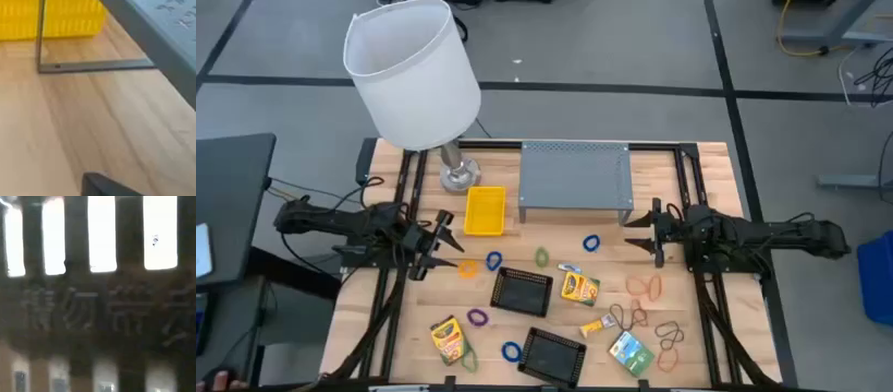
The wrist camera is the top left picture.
nearer item, the spot at pixel 42,165 vs the spot at pixel 50,7	The spot at pixel 42,165
the spot at pixel 180,46 camera distance	16 cm
the spot at pixel 79,40 depth estimate	48 cm
the spot at pixel 140,112 depth estimate	37 cm
